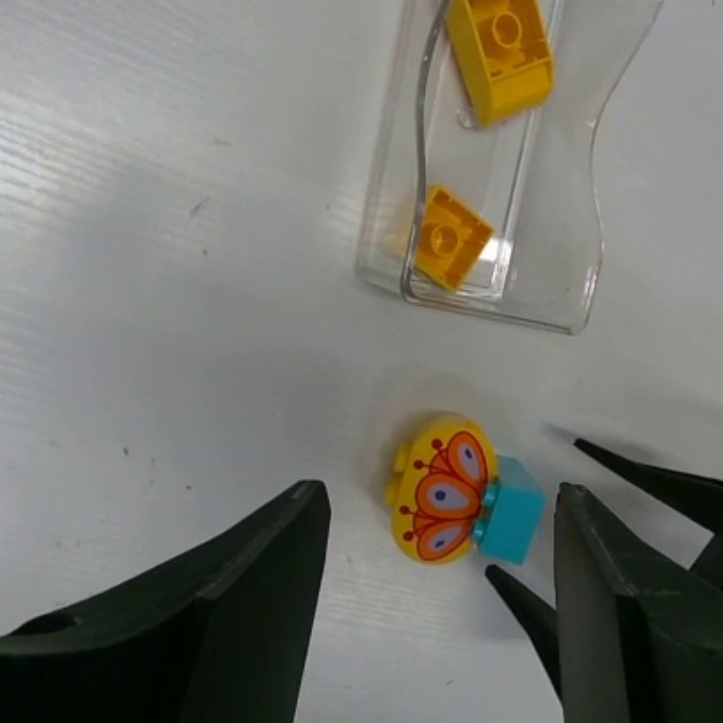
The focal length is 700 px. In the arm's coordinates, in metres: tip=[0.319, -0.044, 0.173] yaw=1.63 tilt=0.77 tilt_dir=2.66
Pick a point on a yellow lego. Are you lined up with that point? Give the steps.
Yellow lego: at (495, 24)
Going straight down, the gripper lands at: (266, 375)
Gap right in the picture ≈ 0.088 m
Gap up in the picture ≈ 0.137 m
Picture right, in the arm's axes = (cos(yaw), sin(yaw)) = (cos(1.63), sin(1.63)) = (-0.059, 0.998)
Picture up, in the arm's axes = (-sin(yaw), cos(yaw)) = (-0.998, -0.059)
Move = gap right × picture right + gap up × picture up = 0.088 × (-0.059, 0.998) + 0.137 × (-0.998, -0.059) = (-0.142, 0.080) m
New position = tip + move = (0.319, -0.044) + (-0.142, 0.080) = (0.177, 0.036) m
Length of the move = √((-0.142)² + 0.080²) = 0.163 m
Lined up (within 0.02 m)? 0.163 ≥ 0.02, so no
